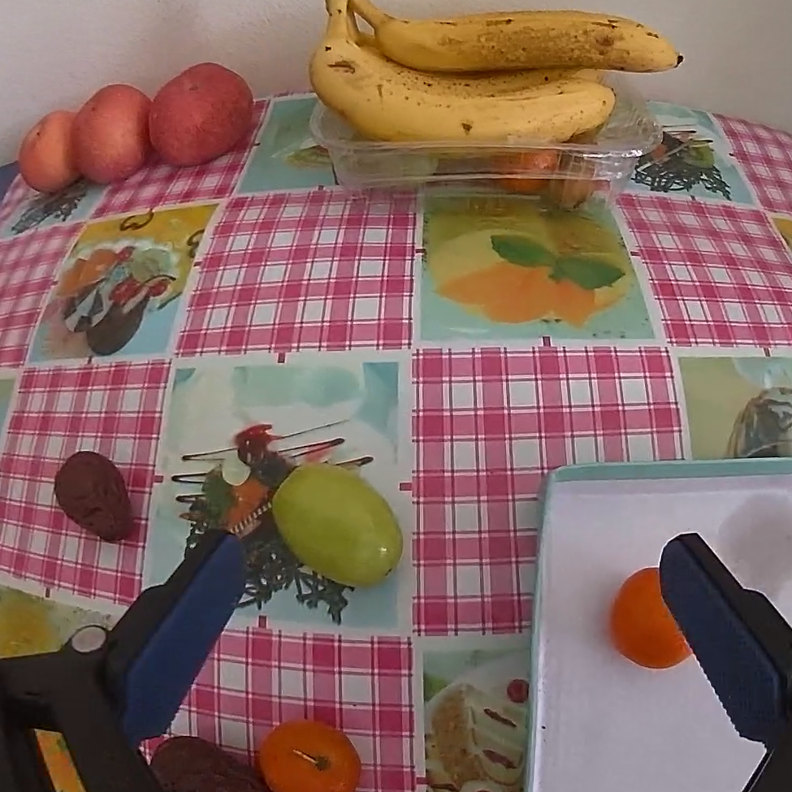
Taking the green fruit at (334,520) as reference, does the round orange tangerine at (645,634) lie to the right or left of it in the picture? Right
Vertically in the image, from the green fruit at (334,520) to the dark brown wrinkled fruit at (203,776): up or down? Down
The dark brown wrinkled fruit at (203,776) is where the green fruit at (334,520) has to end up. Which way does it move, left or right? Left
width of the green fruit at (334,520) more than 6.2 cm? (Y/N) N
Taking the round orange tangerine as the starting point, is the dark brown wrinkled fruit at (203,776) up or down in the frame? Down
